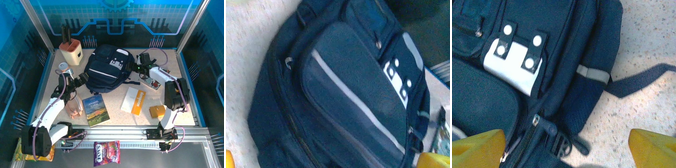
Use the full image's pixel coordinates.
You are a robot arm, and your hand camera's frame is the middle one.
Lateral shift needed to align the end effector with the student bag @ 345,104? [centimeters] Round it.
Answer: right 3 cm
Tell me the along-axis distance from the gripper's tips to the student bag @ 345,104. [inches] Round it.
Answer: 6 in
